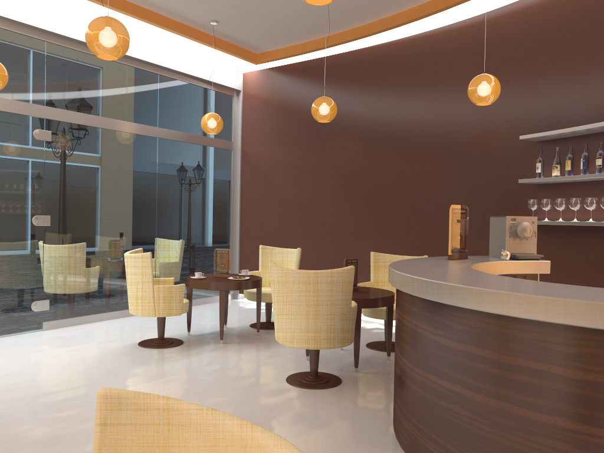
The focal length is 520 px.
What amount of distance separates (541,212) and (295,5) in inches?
148

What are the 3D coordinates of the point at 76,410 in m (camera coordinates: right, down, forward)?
(-1.59, 1.30, 3.69)

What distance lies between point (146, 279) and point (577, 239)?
4.26 m

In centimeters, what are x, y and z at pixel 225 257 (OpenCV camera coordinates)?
(-90, 36, 614)

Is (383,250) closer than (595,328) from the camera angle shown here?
No

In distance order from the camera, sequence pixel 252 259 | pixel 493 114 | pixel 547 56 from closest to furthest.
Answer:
pixel 547 56
pixel 493 114
pixel 252 259

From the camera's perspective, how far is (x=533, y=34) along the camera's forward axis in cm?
551

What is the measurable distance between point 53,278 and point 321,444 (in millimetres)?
4401

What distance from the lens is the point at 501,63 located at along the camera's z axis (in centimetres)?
585

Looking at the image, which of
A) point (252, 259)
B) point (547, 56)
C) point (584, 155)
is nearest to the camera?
point (584, 155)

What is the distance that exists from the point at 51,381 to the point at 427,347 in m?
3.25

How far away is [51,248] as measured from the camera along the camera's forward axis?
6229mm

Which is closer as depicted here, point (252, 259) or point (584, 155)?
point (584, 155)

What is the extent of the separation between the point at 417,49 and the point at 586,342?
5.49 m

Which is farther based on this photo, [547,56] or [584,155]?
[547,56]

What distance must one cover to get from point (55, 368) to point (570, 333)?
4266 millimetres

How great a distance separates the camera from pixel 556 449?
6.83 feet

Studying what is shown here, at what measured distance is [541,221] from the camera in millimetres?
5126

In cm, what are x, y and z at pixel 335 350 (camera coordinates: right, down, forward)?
(36, 131, 552)

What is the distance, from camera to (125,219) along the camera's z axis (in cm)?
707

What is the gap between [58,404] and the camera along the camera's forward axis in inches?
150

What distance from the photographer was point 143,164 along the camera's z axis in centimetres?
728

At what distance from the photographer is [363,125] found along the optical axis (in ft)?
24.1
